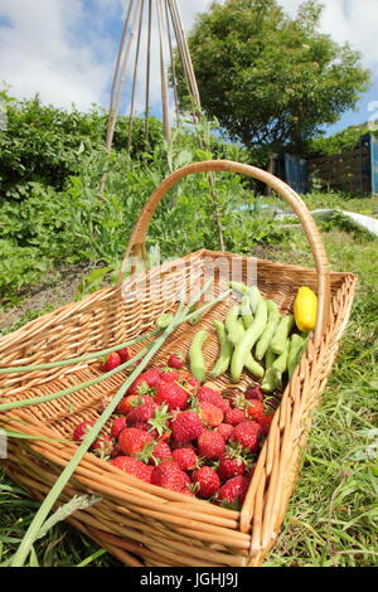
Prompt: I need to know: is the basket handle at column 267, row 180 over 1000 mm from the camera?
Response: No.

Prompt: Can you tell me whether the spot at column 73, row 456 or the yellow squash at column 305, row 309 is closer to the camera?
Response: spot at column 73, row 456

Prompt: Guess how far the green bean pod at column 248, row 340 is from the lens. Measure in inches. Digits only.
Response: 24.1

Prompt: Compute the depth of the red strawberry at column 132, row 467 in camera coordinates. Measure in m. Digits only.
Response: 0.396

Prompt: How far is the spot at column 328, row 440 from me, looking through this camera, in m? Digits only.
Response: 0.487

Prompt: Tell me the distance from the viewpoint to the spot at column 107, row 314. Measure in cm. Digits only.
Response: 62.0

